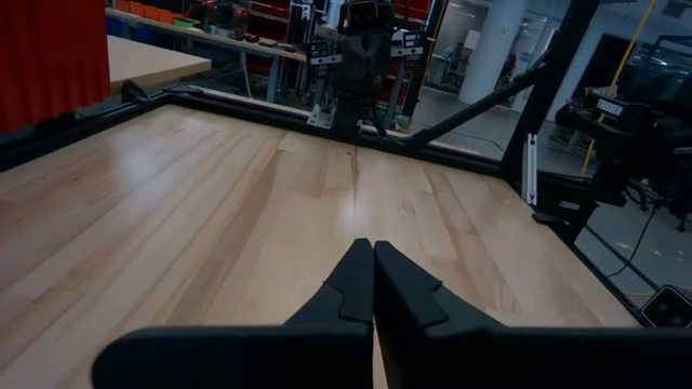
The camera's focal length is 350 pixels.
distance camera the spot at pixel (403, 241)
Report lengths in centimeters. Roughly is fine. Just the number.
44

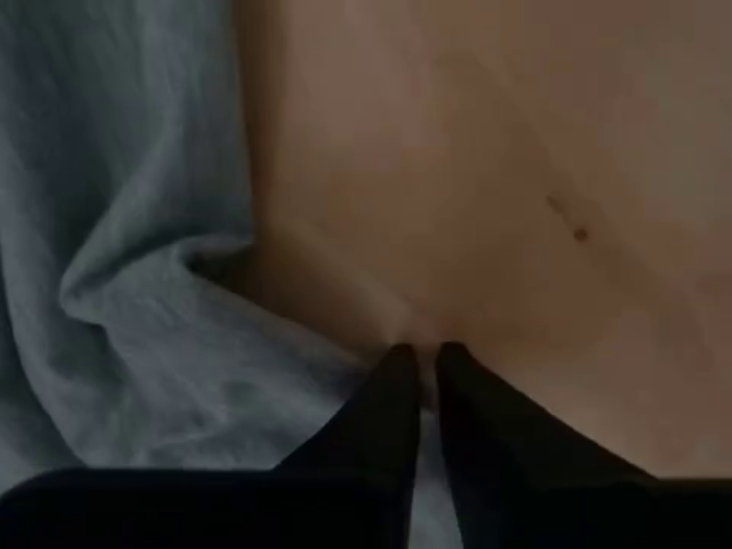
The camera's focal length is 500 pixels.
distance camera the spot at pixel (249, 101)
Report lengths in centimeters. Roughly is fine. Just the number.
9

